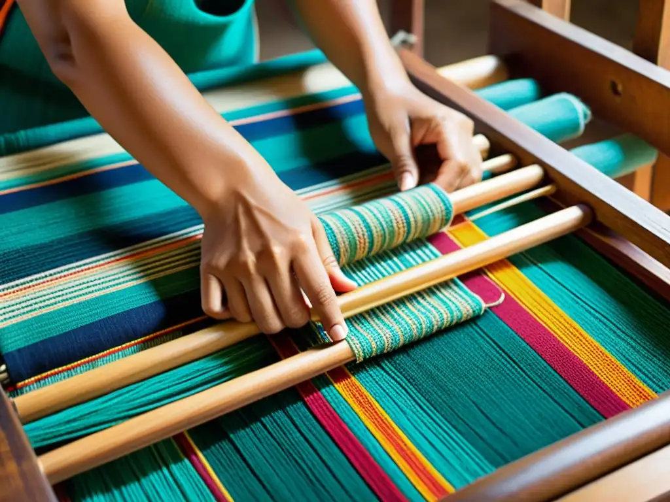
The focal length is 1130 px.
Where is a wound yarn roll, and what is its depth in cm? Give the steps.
Position in the image: (387, 222)
Endpoints: (328, 241), (450, 202)
Size in the image = sqrt((450 - 328)**2 + (241 - 202)**2) = 128 px
Actual size ~ 12.0 cm
Distance = focal length * actual size / size in the image = 1130 * 12.0 / 128 = 105.9 cm
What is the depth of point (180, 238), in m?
1.10
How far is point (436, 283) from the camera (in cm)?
104.0
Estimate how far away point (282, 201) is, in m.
1.01
